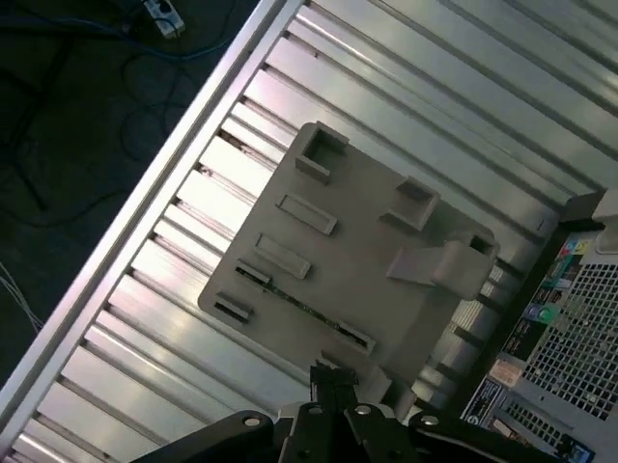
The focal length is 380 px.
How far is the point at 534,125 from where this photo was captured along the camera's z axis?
1.251 ft

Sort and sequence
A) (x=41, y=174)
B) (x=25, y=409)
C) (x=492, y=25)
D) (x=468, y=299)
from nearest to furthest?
1. (x=468, y=299)
2. (x=25, y=409)
3. (x=492, y=25)
4. (x=41, y=174)

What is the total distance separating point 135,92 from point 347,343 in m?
1.138

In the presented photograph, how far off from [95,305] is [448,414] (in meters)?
0.347

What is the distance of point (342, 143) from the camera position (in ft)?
1.098

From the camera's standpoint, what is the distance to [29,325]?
1.149 m

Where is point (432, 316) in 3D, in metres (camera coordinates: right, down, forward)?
(0.119, 0.076, 0.365)

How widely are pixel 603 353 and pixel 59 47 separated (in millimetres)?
1476

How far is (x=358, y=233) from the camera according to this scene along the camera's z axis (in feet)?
1.192

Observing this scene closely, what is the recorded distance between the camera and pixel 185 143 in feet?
1.220

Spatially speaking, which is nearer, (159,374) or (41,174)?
(159,374)

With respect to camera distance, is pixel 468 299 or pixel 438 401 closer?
pixel 468 299

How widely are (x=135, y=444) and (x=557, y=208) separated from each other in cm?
46.8

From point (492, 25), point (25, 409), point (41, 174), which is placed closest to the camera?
point (25, 409)

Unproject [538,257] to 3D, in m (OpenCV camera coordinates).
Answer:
(0.228, 0.020, 0.375)

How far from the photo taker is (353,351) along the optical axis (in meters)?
0.359

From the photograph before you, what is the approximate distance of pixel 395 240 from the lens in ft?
1.196

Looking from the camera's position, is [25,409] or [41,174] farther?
[41,174]

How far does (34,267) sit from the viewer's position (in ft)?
3.782

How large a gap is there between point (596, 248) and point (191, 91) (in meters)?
1.153

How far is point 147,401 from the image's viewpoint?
35.8 centimetres

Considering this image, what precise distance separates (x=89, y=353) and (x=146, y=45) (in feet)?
3.698

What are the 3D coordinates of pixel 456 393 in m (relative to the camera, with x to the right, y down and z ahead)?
(0.140, 0.147, 0.357)
